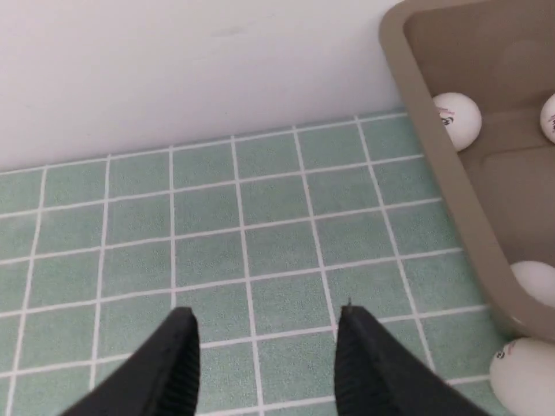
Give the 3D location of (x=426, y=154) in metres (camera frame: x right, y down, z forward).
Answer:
(0.075, -0.027, 0.266)

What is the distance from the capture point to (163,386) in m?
0.083

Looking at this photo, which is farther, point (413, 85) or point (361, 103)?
point (361, 103)

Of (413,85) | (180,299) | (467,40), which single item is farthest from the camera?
(467,40)

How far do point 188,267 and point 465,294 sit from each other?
172mm

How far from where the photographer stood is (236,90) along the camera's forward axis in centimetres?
38.6

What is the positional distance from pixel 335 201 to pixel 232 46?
12.7 cm

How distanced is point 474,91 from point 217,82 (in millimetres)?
186

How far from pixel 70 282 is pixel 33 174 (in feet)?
0.333

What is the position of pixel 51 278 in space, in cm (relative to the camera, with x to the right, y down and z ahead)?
(-14.8, 4.6, 33.8)

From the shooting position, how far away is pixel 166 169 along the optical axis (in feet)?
1.258

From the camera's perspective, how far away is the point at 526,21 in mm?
348

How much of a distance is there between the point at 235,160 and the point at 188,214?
0.184 feet

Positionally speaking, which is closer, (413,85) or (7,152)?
(413,85)

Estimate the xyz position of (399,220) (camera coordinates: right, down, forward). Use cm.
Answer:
(8.1, 0.8, 34.8)

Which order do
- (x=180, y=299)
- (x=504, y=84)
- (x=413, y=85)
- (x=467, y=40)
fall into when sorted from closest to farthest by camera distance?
(x=413, y=85)
(x=180, y=299)
(x=467, y=40)
(x=504, y=84)

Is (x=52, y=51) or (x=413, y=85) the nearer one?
(x=413, y=85)

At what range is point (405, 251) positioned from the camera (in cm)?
33.5

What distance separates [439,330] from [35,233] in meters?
0.272

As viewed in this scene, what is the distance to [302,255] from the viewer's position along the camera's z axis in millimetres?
337

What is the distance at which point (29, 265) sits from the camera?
34.4cm

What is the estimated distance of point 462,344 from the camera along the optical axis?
299 millimetres

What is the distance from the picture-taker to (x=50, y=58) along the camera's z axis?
1.123ft
